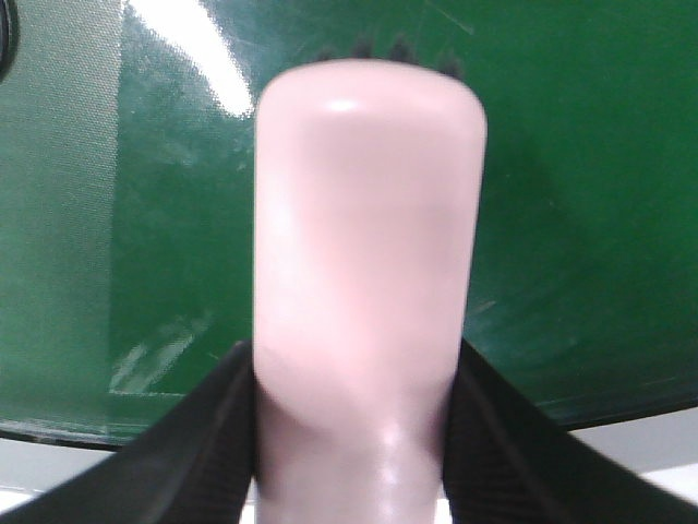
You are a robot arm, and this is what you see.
Need to know how much deeper point x=165, y=374 is than point x=378, y=403. Give it in inches. No need to be exact. Don't use digits.
six inches
Not the pixel distance, the real one: how far is point x=532, y=489 from point x=165, y=374? Give it in inches. No need to be exact. Don't use digits.
eight inches
In this photo, does point x=532, y=489 lie less than 5 inches from the point the shot was taken from?
yes
Find the depth of point x=468, y=154. Give it in inches. No need to be exact. Don't use digits.
four inches
Q: distance between point x=468, y=154 and point x=378, y=403? Give it in inches. No need to be exact. Don't use digits.
two inches
At what distance from the camera does point x=111, y=407 appear? Give it in inches. No need to be exact. Don't use digits.
ten inches
Can you estimate how far point x=224, y=67 is from point x=111, y=407? Give it in inches. No need to be exact. Don't use digits.
seven inches
